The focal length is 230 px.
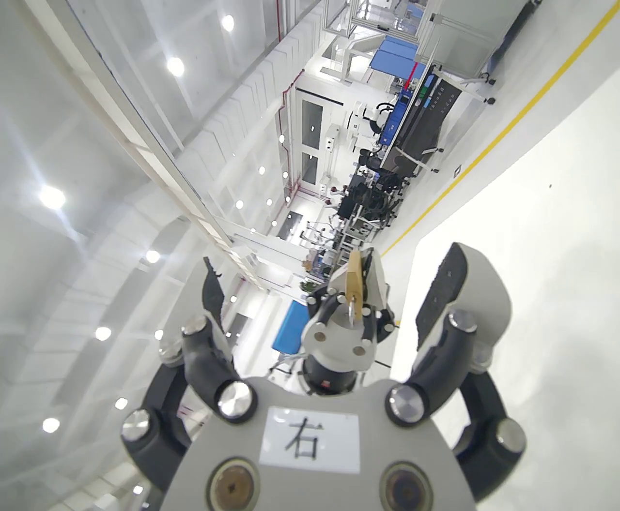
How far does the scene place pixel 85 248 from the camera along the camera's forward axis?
10.689 feet

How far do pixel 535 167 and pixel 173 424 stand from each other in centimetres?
52.4

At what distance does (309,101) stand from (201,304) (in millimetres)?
7685

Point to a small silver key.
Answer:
[351, 309]

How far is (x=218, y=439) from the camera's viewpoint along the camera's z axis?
0.061 m

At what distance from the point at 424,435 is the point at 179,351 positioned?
0.301 feet

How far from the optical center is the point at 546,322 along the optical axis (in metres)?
0.247

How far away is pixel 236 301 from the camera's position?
7518mm

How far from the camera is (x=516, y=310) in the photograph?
0.299 meters

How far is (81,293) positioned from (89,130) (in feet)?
8.041

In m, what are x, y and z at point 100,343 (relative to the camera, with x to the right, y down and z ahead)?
(-3.858, 1.907, 3.913)

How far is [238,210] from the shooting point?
6.528m

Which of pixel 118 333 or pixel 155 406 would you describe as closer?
pixel 155 406

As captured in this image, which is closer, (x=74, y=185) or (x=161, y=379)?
(x=161, y=379)

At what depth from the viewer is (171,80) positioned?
3665mm

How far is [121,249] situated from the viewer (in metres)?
3.736

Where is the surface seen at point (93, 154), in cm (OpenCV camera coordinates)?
(-324.0, -128.3, 322.3)

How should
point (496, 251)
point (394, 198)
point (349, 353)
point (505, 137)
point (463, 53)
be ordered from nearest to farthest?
point (349, 353)
point (496, 251)
point (505, 137)
point (463, 53)
point (394, 198)
